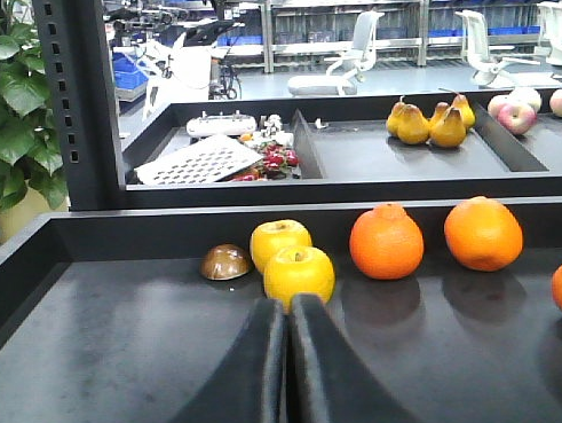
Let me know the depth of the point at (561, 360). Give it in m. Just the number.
0.60

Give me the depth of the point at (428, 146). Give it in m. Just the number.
1.37

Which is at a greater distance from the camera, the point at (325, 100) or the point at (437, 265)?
point at (325, 100)

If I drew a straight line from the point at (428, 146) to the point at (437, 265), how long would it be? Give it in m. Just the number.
0.62

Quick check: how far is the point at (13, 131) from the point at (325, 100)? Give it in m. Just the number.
1.18

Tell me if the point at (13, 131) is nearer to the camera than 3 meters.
yes

